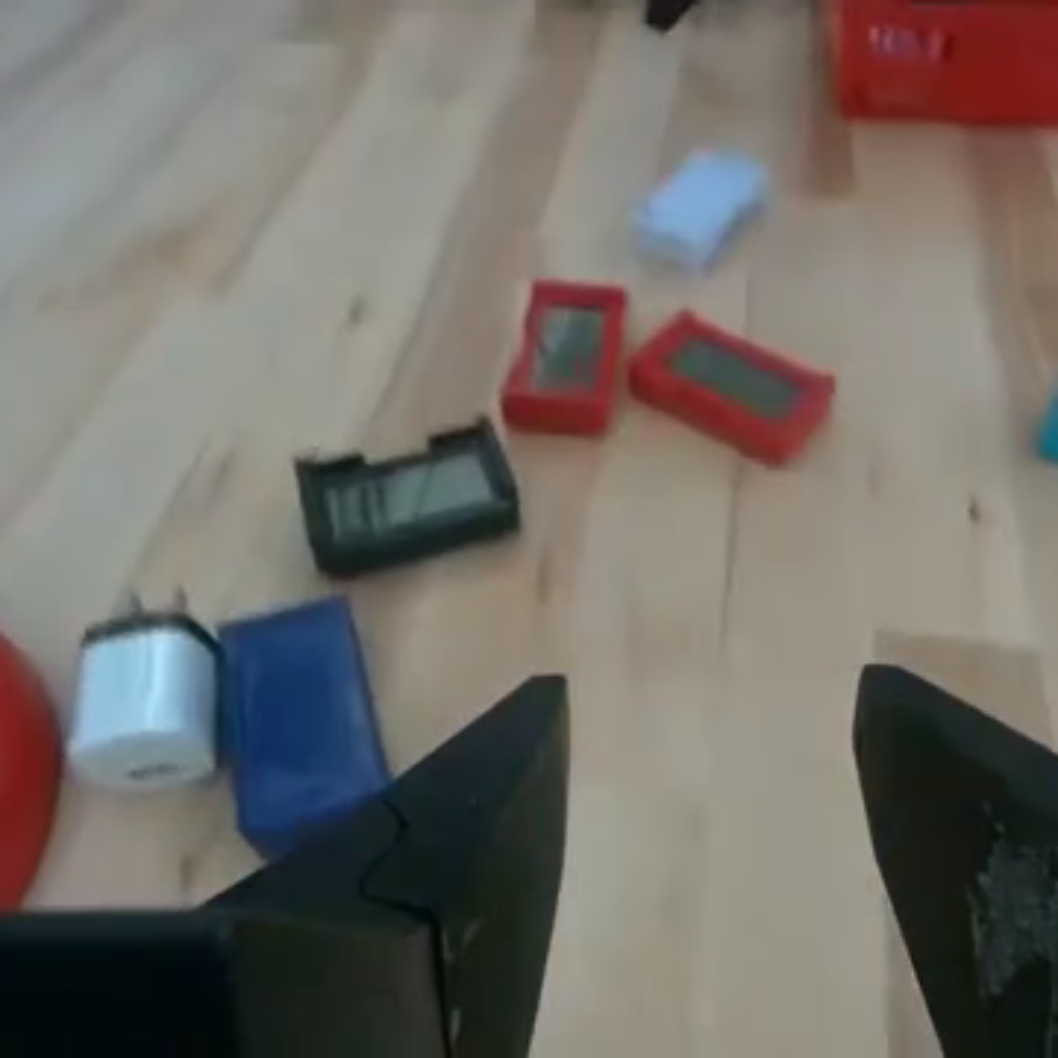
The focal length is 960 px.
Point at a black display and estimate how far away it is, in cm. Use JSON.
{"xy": [409, 501], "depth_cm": 28.5}
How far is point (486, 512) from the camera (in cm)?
28.2
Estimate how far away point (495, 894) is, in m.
0.070
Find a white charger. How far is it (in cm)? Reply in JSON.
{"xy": [145, 700], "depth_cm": 22.2}
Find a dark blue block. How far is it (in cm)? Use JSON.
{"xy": [301, 715], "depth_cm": 23.5}
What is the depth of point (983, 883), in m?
0.076
